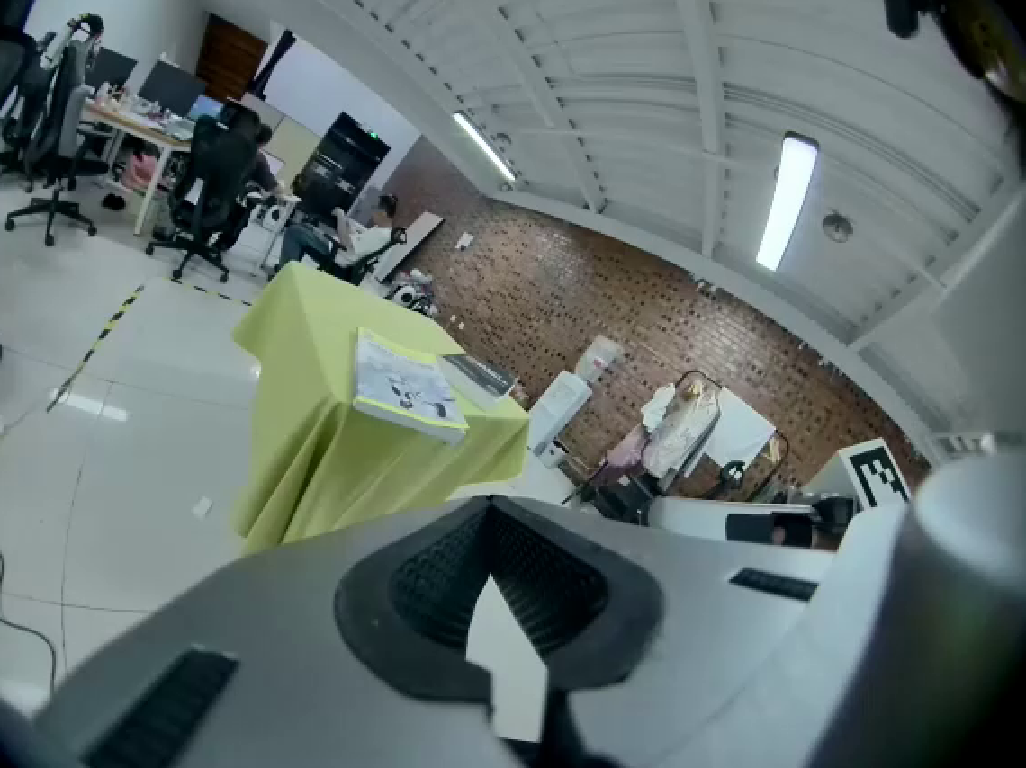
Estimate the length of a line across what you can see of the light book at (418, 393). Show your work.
True size ≈ 19.3 cm
Opposite edges: (355, 368), (458, 409)
Size in pixels = √((458 − 355)² + (409 − 368)²) = 111 px
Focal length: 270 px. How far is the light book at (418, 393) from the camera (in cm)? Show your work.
Depth = focal length × true size / size in pixels = 270 × 19.3 / 111 = 46.9 cm
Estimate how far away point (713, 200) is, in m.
1.639
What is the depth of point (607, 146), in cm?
218.3
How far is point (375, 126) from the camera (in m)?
5.878
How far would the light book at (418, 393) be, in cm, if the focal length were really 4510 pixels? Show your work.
Depth = focal length × true size / size in pixels = 4510 × 19.3 / 111 = 784.2 cm
